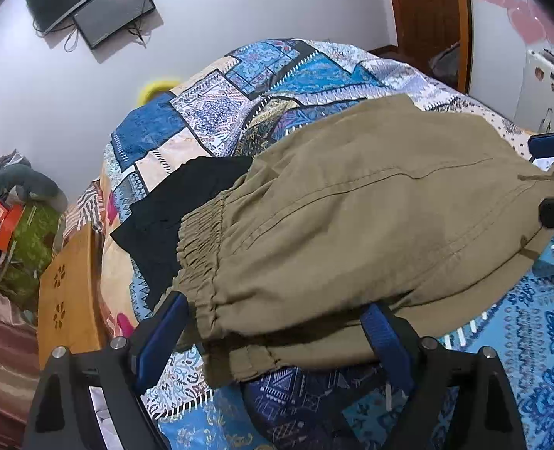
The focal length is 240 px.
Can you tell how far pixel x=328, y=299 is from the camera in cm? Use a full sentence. From the lens, pixel x=328, y=299 is about 9.8 centimeters away.
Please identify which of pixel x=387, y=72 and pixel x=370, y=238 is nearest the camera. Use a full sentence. Of pixel x=387, y=72 and pixel x=370, y=238, the shallower in depth is pixel x=370, y=238.
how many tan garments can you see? just one
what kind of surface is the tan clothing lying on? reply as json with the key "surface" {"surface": "bed with a patchwork cover"}
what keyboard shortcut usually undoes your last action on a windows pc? ctrl+z
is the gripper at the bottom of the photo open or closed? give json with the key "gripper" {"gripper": "open"}
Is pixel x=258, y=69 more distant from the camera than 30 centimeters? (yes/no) Yes
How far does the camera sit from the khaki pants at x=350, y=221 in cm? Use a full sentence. Looking through the camera, the khaki pants at x=350, y=221 is about 11.8 centimeters away.
